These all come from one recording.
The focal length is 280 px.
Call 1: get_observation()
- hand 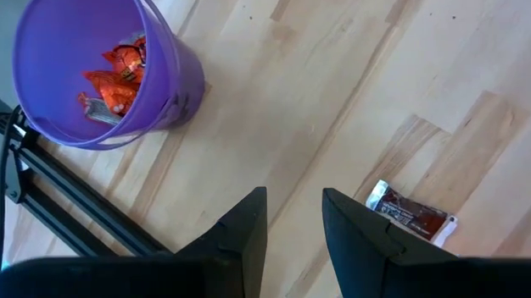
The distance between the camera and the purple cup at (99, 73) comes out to 30 centimetres.
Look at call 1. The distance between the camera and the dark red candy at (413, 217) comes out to 26 centimetres.
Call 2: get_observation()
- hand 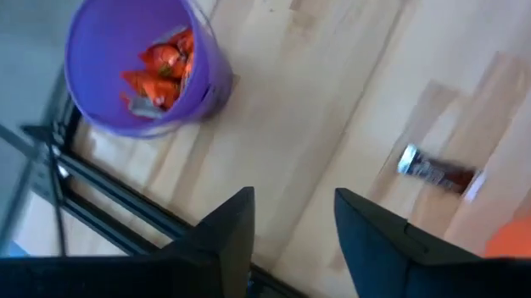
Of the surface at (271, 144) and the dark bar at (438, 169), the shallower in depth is the dark bar at (438, 169).
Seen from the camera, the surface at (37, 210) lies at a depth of 44 centimetres.
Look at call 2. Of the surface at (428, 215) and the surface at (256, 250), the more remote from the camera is the surface at (256, 250).
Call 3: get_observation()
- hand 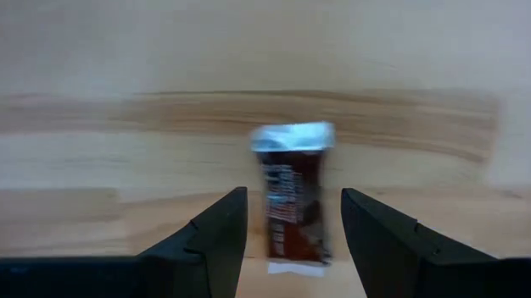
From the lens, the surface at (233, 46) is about 10 centimetres away.
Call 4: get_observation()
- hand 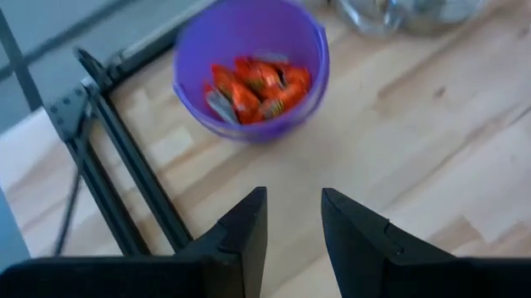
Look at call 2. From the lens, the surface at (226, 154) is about 35 centimetres away.
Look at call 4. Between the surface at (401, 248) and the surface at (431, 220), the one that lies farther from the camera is the surface at (431, 220).
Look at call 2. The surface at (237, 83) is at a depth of 34 centimetres.
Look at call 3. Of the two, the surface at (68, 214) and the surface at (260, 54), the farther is the surface at (68, 214).
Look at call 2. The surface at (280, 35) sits 33 centimetres from the camera.
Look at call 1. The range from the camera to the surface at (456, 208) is 25 centimetres.
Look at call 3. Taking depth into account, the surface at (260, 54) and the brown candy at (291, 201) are 6 centimetres apart.
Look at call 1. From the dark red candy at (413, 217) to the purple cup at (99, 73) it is 35 centimetres.
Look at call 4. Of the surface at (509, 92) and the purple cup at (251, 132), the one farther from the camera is the surface at (509, 92).
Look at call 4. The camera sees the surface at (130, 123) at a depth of 39 centimetres.
